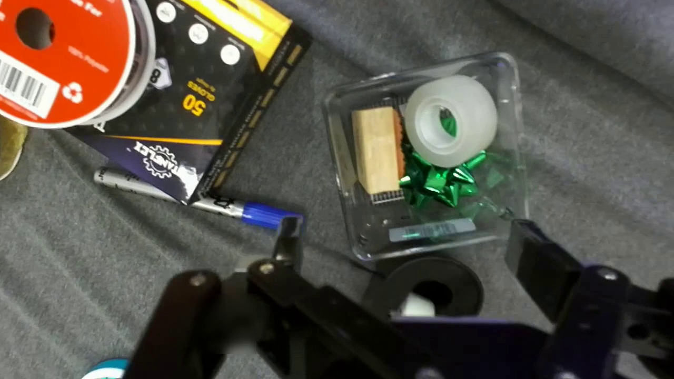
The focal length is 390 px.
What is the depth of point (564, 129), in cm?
27.4
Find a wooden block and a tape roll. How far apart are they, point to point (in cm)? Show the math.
Wooden block: pixel (377, 148), depth ~ 24.5 cm
Tape roll: pixel (455, 93), depth ~ 21.7 cm
Gap in the image plane ~ 4.9 cm
Depth gap = 24.5 - 21.7 = 2.8 cm
Straight-line distance = sqrt(gap in the image plane**2 + depth gap**2) = sqrt(4.9**2 + 2.8**2) = 5.6 cm
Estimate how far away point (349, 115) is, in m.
0.282
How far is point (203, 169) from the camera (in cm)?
24.0
